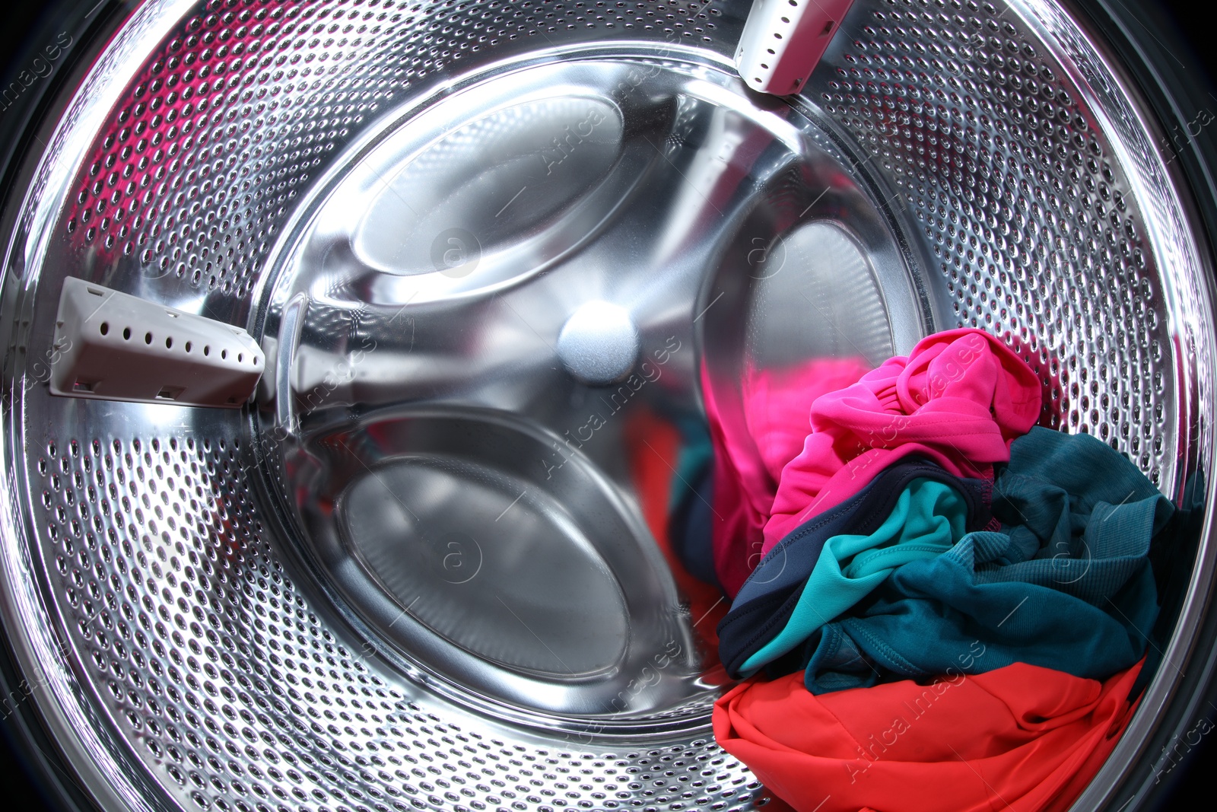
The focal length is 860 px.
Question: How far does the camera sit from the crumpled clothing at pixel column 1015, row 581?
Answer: 401 millimeters.

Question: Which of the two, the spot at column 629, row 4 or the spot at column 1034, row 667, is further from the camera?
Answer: The spot at column 629, row 4.

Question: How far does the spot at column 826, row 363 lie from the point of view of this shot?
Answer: 554 millimeters.

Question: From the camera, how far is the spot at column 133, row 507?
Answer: 427 millimeters.

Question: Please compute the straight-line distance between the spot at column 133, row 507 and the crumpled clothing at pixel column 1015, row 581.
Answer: 427 millimeters.

